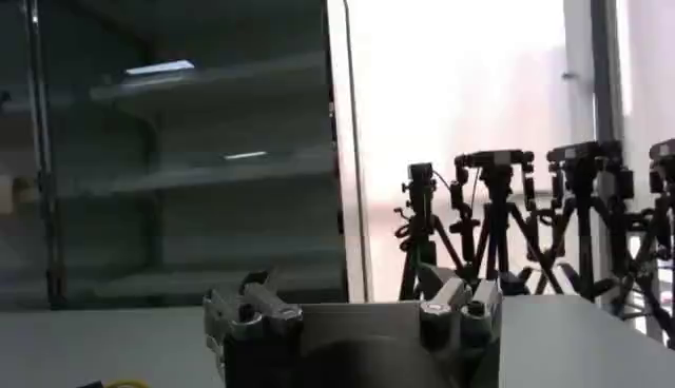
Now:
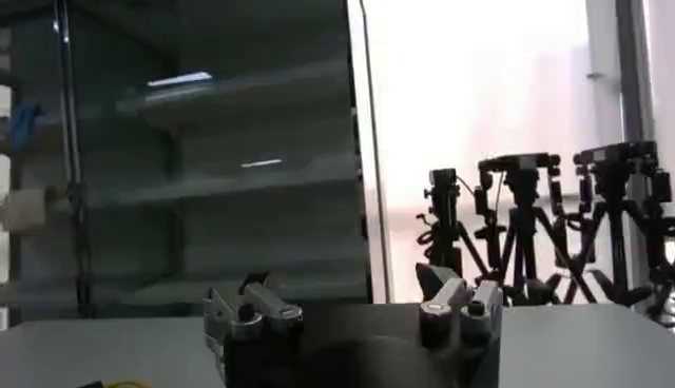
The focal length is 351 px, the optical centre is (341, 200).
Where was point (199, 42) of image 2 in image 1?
[179, 30]
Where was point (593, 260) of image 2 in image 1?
[562, 254]
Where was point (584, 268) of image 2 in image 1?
[554, 262]
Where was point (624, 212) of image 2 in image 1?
[592, 208]
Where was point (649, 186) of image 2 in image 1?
[614, 183]
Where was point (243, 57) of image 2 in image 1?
[223, 47]
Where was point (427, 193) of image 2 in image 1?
[405, 187]
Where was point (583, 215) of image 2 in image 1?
[555, 211]
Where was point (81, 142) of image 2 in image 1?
[52, 130]
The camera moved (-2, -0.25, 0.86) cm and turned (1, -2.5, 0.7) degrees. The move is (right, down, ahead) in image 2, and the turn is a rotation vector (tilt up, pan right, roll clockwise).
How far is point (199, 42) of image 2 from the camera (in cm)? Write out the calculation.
In image 1: (179, 30)
Lens distortion: small
Corrected for the turn = (179, 30) rotated by (-1, 2.5, -0.7) degrees = (196, 42)
Disparity in x = 196 - 199 = -3 px, too small to triangulate
Depth ≈ 160.8 cm
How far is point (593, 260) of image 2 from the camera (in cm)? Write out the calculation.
In image 1: (562, 254)
Lens distortion: small
Corrected for the turn = (562, 254) rotated by (-1, 2.5, -0.7) degrees = (585, 259)
Disparity in x = 585 - 593 = -8 px, too small to triangulate
Depth ≈ 122.8 cm
